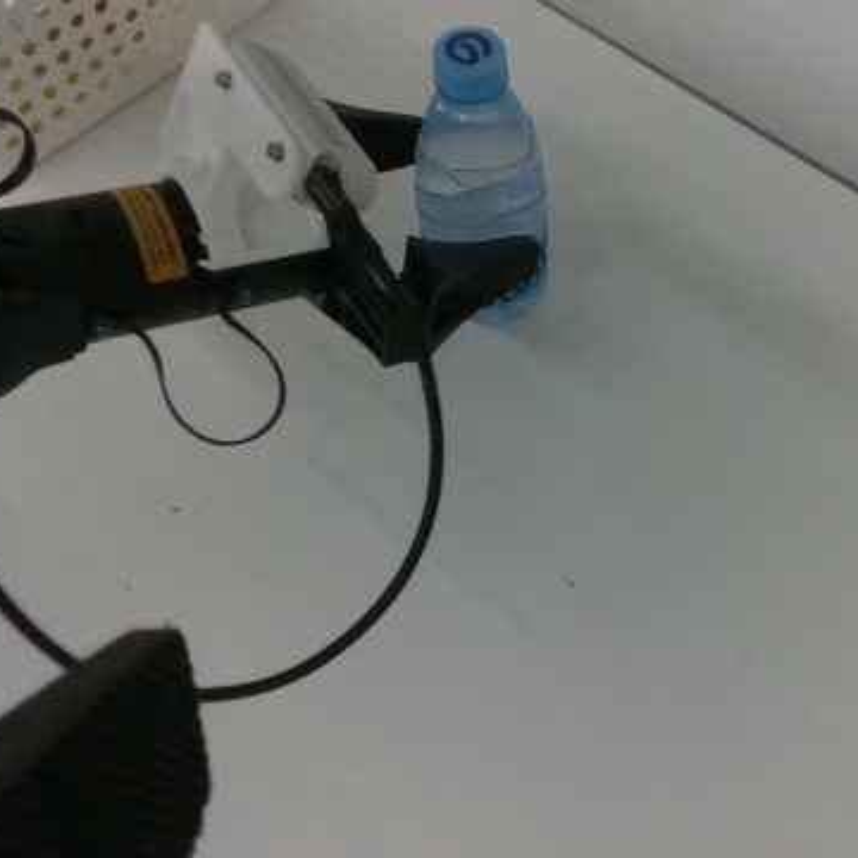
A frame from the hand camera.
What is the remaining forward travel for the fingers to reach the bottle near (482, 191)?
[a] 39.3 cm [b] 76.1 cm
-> [a] 39.3 cm
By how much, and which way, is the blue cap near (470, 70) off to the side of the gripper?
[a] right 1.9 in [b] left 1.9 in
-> [b] left 1.9 in
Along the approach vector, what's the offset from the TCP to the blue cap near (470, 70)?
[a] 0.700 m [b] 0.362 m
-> [b] 0.362 m
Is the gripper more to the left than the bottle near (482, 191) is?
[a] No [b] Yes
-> [a] No
